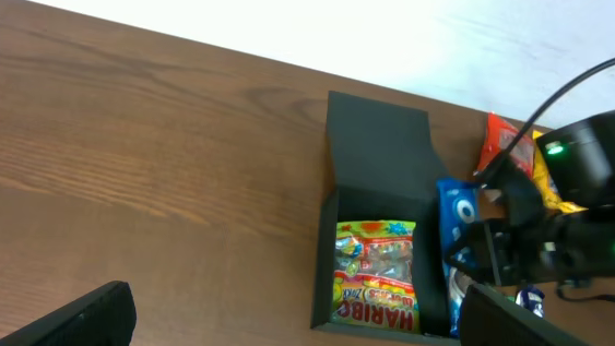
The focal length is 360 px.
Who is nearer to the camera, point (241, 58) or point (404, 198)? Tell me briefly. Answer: Point (404, 198) is nearer the lens.
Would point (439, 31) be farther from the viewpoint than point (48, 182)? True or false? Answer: True
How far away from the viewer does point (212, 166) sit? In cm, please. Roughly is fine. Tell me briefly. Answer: Depth: 55 centimeters.
